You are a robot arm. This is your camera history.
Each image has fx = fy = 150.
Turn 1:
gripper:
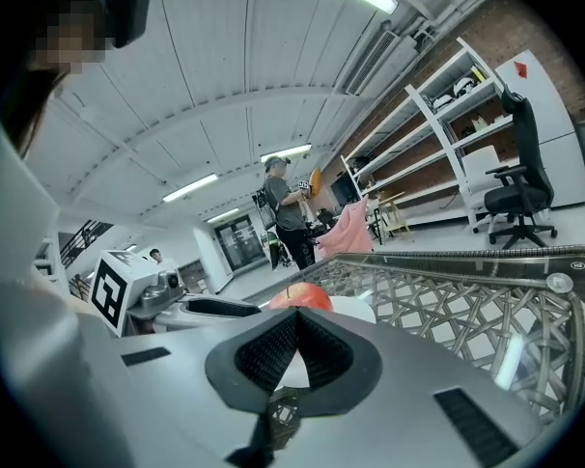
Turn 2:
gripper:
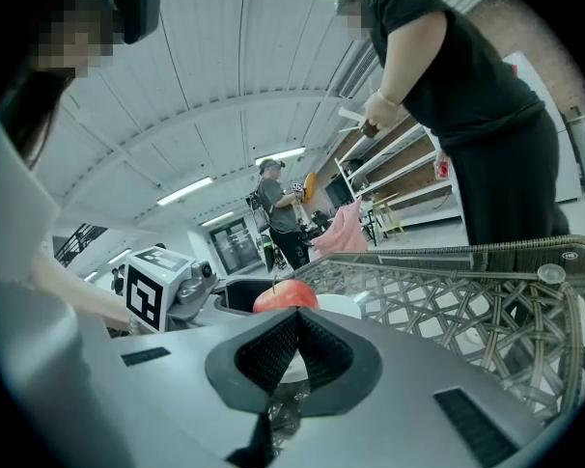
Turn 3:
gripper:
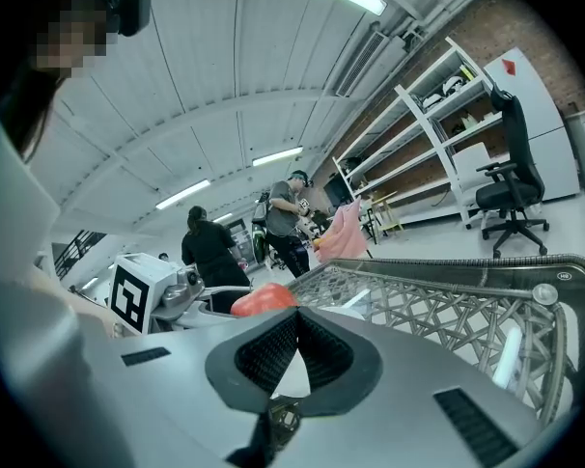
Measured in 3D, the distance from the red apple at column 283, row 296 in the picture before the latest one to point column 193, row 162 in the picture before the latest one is 3.5 m.
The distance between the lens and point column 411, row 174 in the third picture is 2.2 m.
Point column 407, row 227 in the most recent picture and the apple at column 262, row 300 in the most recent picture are 3.1 m apart.
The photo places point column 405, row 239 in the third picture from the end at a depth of 2.1 m.
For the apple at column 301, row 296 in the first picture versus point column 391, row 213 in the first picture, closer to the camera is the apple at column 301, row 296 in the first picture.
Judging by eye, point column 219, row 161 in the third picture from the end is 2.9 m from the camera.
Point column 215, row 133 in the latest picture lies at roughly 2.1 m from the camera.
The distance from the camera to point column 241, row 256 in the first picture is 5.2 m.
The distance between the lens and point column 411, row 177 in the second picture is 2.2 m.
